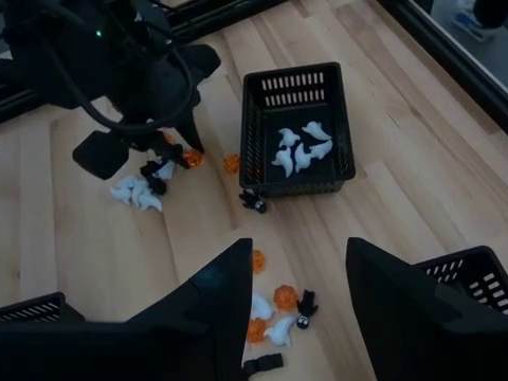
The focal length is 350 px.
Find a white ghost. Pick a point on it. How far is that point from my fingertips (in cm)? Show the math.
Where the fingertips would meet: at (302, 250), depth ≈ 10.9 cm
White ghost: at (277, 331), depth ≈ 31.2 cm
Ahead = object depth - fingertip depth = 31.2 - 10.9 = 20.3 cm
Right of the fingertips ≈ -0.3 cm
Down from the fingertips ≈ 10.9 cm
Distance = √(ahead² + right² + down²) = √(20.3² + (-0.3)² + 10.9²) = 23.0 cm
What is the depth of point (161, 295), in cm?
35.7
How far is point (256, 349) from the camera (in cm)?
31.3
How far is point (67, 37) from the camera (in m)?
0.234
